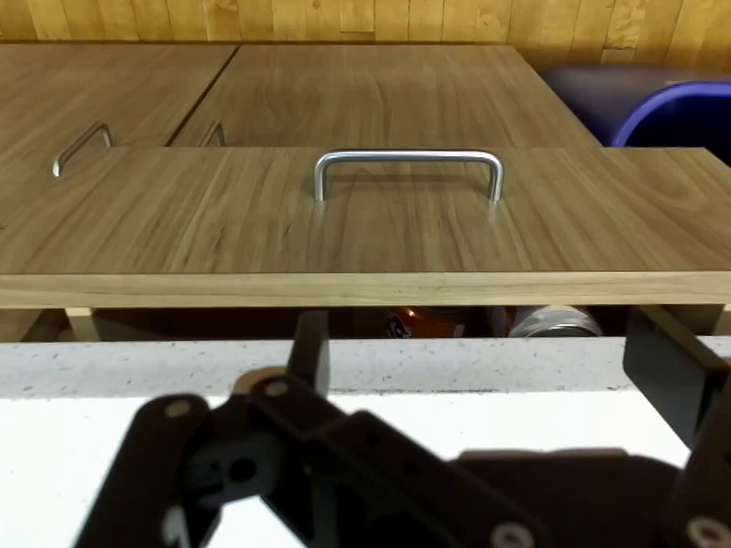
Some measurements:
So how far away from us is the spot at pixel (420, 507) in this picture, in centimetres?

About 7.5 cm from the camera.

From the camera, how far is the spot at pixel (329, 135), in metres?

I'd estimate 0.574 m.

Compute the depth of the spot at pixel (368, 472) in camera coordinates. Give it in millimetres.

Depth: 83 mm.

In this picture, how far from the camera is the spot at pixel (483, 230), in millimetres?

Maybe 294 mm.

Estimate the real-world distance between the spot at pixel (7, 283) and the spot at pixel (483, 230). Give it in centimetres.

About 23.4 cm, straight-line.

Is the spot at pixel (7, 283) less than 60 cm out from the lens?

yes

